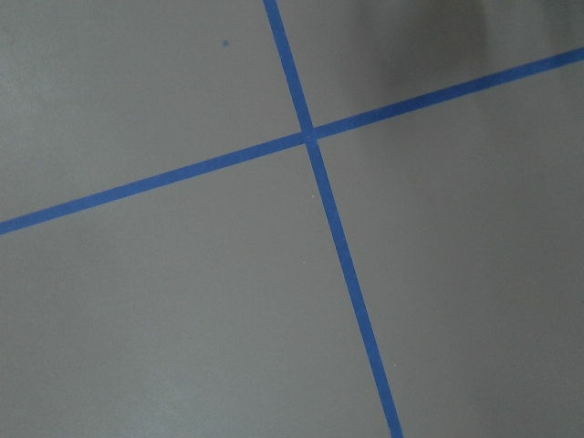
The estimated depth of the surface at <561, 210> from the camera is 347 mm.
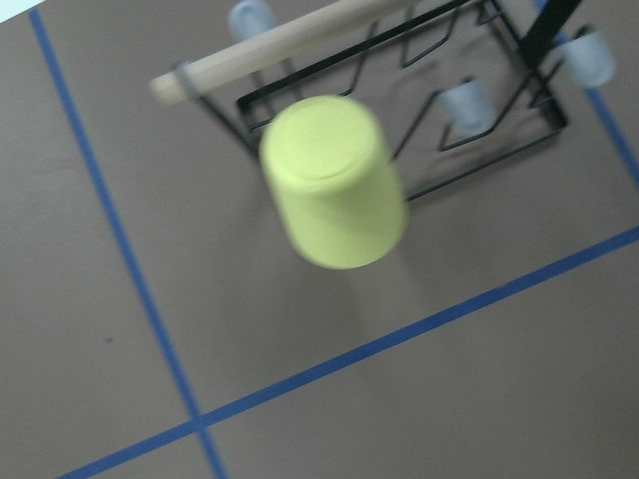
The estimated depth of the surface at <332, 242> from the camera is 259 mm.
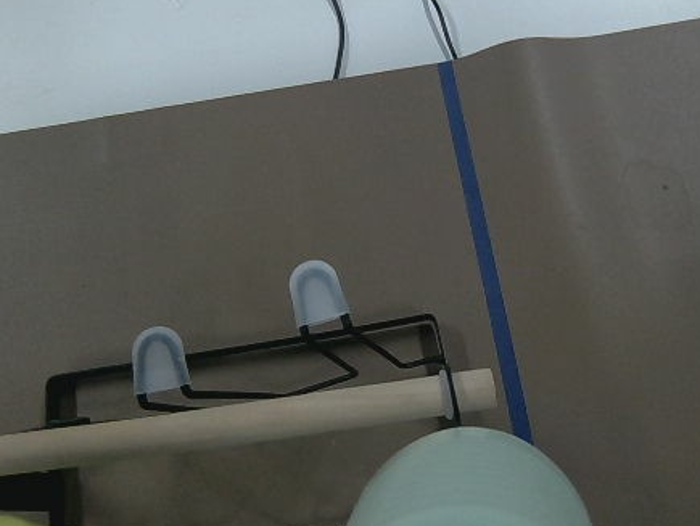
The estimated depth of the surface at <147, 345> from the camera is 289 mm.
